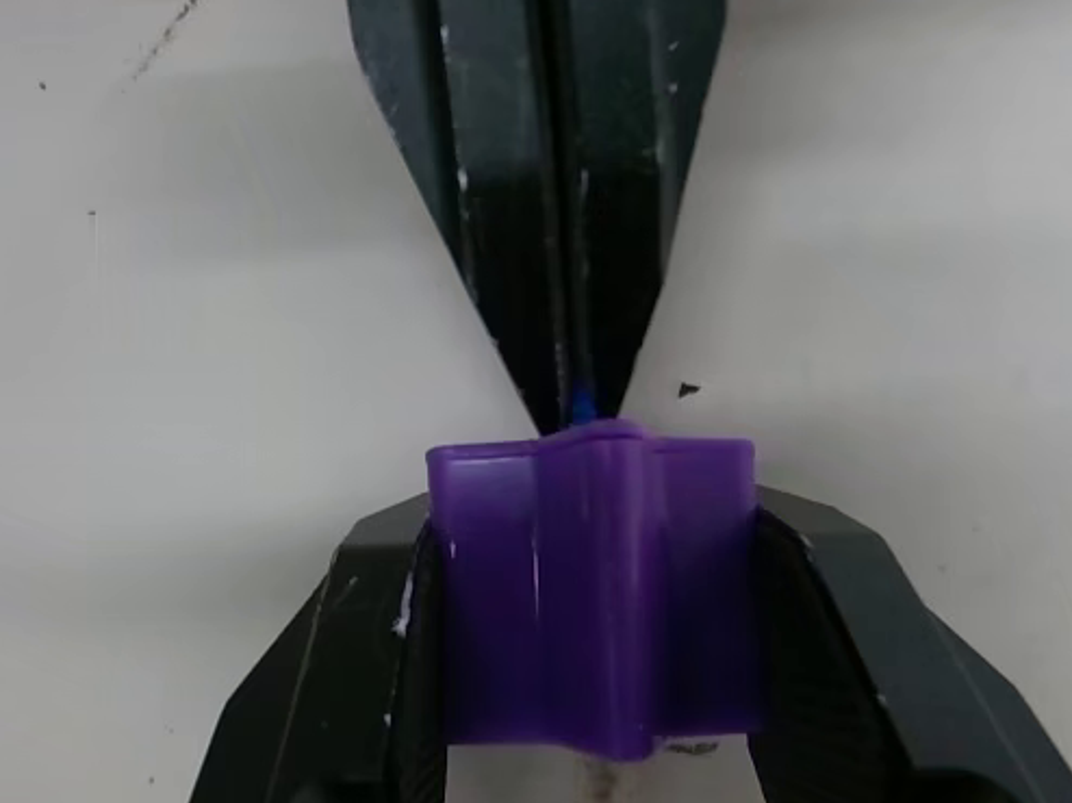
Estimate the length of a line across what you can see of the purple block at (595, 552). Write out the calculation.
Real size ≈ 3.0 cm
Endpoints: (590, 424), (605, 758)
Size in pixels = √((605 − 590)² + (758 − 424)²) = 334 px
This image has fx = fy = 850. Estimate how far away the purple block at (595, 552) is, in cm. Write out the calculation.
Depth = focal length × real size / size in pixels = 850 × 3.0 / 334 = 7.6 cm
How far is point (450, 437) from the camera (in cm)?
10.3
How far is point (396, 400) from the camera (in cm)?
10.4
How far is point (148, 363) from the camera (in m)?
0.106
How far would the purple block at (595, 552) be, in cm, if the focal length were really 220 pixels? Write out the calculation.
Depth = focal length × real size / size in pixels = 220 × 3.0 / 334 = 2.0 cm
